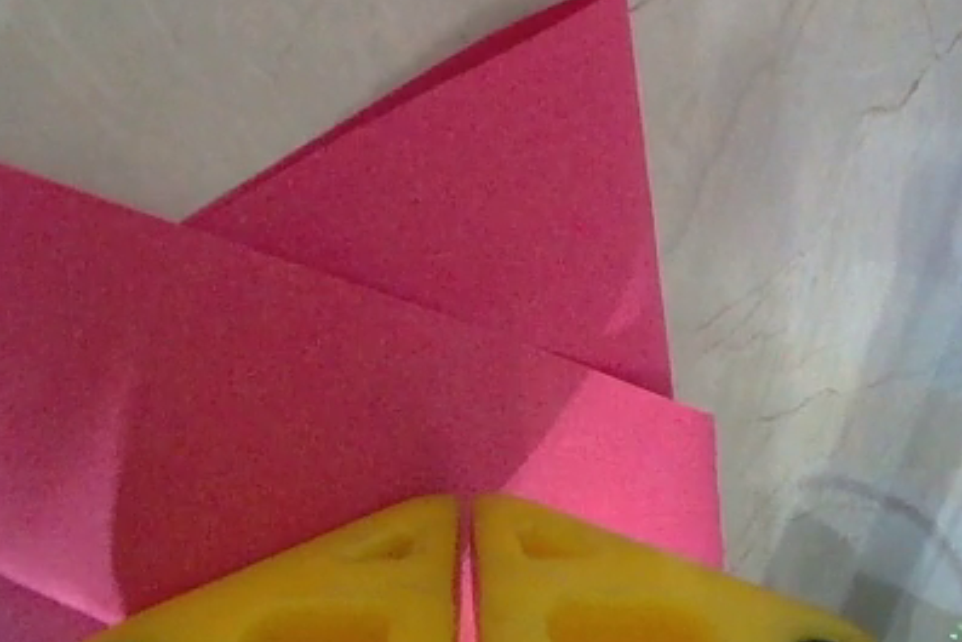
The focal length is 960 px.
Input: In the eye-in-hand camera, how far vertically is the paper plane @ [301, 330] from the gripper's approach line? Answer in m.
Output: 0.030 metres up
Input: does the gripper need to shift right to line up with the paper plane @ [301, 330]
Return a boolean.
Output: False
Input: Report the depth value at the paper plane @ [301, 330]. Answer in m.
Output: 0.073 metres
